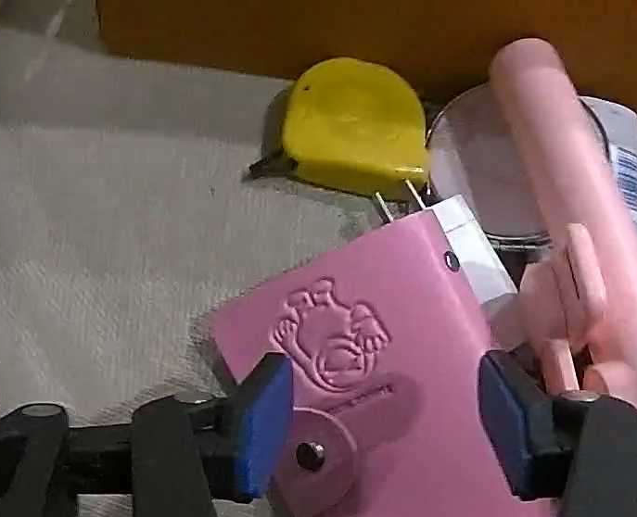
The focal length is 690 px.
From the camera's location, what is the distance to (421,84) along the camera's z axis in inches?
10.22

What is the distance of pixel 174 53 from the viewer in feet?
0.827

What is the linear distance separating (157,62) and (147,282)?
0.091 meters

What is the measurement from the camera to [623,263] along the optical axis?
0.186 meters

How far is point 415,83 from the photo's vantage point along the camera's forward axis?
0.258 m

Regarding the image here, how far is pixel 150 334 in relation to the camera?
21.1 centimetres

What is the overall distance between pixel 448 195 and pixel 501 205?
19 millimetres

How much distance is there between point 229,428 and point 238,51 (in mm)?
178

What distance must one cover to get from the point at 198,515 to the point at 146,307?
0.148 metres

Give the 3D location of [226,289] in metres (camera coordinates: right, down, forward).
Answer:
(-0.030, 0.010, 0.223)

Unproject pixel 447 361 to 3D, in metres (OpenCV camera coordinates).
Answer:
(0.033, 0.027, 0.179)

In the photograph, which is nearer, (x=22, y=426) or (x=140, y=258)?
(x=22, y=426)

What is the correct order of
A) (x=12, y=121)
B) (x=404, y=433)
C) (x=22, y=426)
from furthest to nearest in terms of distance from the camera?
(x=12, y=121) → (x=404, y=433) → (x=22, y=426)

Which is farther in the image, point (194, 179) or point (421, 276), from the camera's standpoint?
point (194, 179)

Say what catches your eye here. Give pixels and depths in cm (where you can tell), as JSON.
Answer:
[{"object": "pink card holder", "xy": [388, 383], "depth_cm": 18.0}, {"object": "yellow tape measure", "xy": [356, 130], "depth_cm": 23.3}, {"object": "sofa seat", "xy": [92, 234], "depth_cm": 22.4}, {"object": "clear round container", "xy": [496, 178]}]

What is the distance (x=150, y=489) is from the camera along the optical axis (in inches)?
3.10

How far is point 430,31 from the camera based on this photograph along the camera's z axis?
231 mm

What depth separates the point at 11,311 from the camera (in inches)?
8.10
